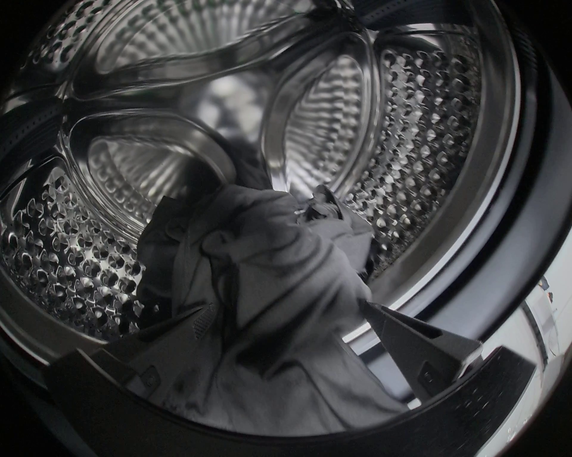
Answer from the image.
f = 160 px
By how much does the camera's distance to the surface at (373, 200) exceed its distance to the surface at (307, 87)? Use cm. About 8.9 centimeters
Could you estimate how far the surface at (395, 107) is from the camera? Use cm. About 17.3 centimeters
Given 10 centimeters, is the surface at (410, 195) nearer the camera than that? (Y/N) N
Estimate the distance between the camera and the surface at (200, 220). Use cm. About 11.9 centimeters
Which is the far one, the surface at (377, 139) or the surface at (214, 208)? The surface at (377, 139)
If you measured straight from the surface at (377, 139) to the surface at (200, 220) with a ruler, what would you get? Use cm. About 28.9 centimeters
